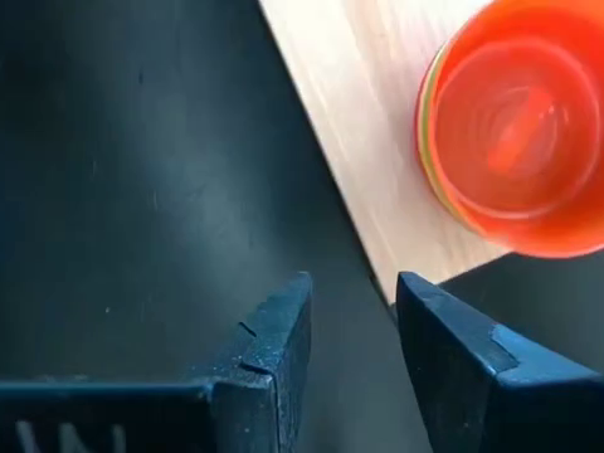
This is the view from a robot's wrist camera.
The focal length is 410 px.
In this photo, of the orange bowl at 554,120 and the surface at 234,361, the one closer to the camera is the surface at 234,361.
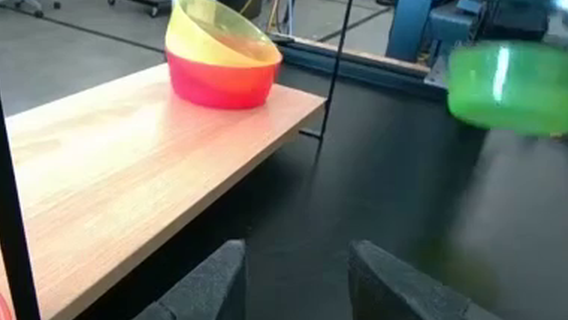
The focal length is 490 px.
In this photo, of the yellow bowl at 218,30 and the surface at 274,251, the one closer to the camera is the surface at 274,251.
